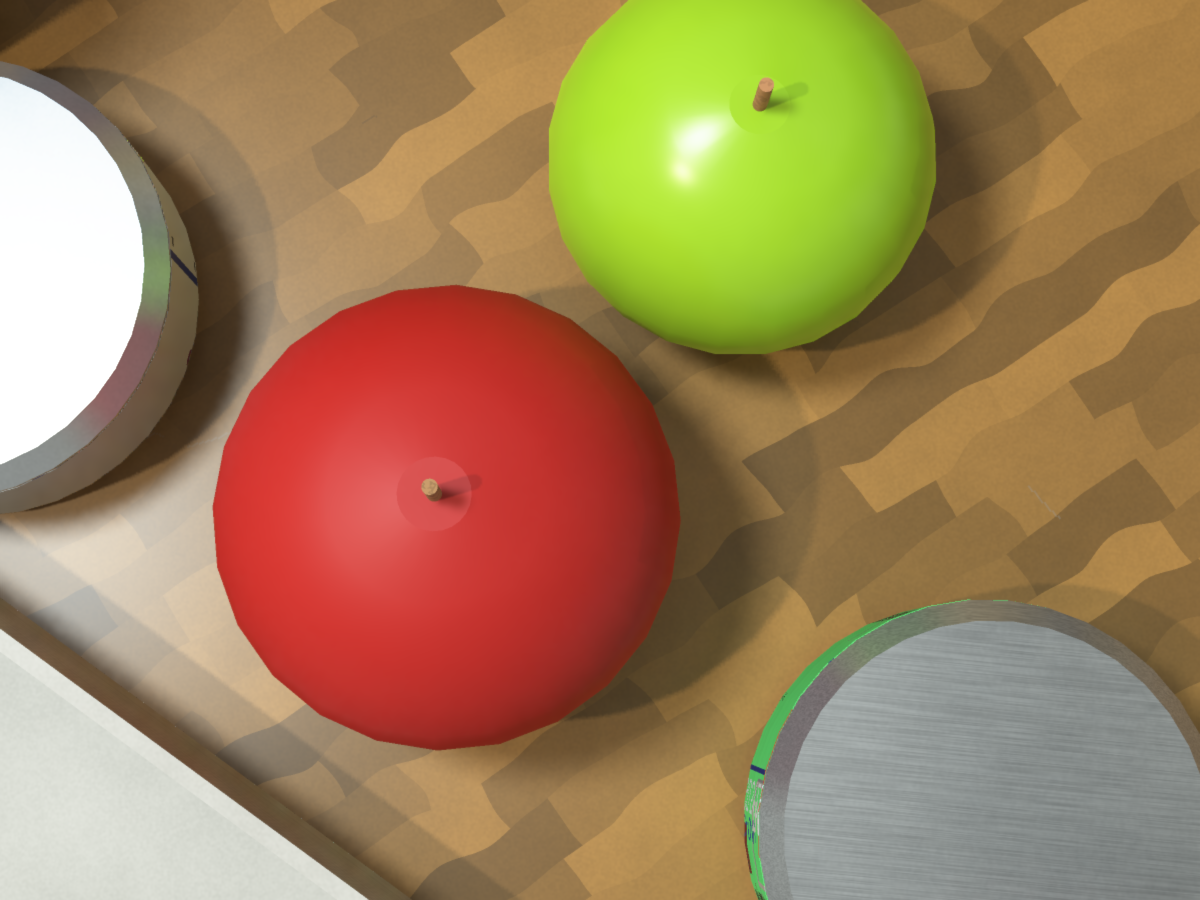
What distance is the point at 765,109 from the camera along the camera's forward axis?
1.003 feet

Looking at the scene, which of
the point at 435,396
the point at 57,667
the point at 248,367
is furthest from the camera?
the point at 248,367

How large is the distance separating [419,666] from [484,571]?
0.02 m

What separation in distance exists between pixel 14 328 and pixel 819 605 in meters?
0.16

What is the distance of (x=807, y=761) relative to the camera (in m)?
0.32

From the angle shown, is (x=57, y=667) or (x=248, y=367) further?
(x=248, y=367)

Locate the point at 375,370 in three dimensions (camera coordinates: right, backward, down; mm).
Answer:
(-37, -294, -13)

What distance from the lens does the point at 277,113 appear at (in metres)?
0.37

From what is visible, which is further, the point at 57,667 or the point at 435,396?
the point at 57,667

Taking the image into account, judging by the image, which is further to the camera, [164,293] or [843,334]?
[843,334]

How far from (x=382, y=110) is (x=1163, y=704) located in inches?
7.61

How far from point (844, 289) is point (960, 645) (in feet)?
0.22

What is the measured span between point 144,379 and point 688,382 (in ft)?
0.35

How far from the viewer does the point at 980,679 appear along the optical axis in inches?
12.82

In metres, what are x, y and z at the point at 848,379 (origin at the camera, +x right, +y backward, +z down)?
(0.051, -0.368, -0.014)

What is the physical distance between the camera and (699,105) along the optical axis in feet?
1.01

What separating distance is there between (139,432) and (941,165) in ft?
0.56

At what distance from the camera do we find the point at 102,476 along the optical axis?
0.36m

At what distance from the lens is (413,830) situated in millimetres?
354

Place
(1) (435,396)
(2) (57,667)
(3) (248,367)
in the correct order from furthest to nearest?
(3) (248,367), (2) (57,667), (1) (435,396)

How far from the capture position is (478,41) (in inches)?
14.79

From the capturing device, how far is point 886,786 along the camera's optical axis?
0.32m

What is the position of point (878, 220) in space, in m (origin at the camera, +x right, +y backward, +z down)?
(0.049, -0.315, -0.040)
